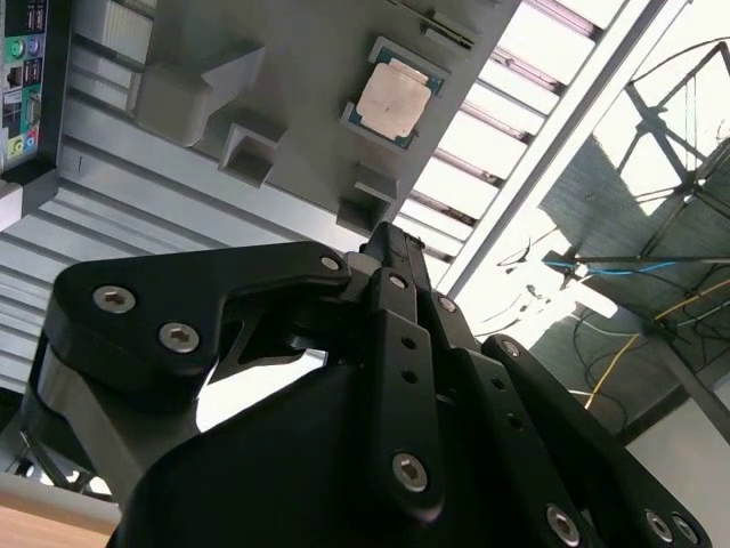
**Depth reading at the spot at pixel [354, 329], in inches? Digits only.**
4.3

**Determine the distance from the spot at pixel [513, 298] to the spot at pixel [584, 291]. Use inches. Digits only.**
8.0

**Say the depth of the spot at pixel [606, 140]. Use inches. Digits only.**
45.3

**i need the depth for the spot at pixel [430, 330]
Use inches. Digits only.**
4.6

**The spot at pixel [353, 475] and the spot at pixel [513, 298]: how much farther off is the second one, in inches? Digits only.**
53.0

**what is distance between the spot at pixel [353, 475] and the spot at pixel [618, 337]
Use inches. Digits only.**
64.5

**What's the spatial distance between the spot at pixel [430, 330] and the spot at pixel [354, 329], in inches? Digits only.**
0.8

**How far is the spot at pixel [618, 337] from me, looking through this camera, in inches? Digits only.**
57.6

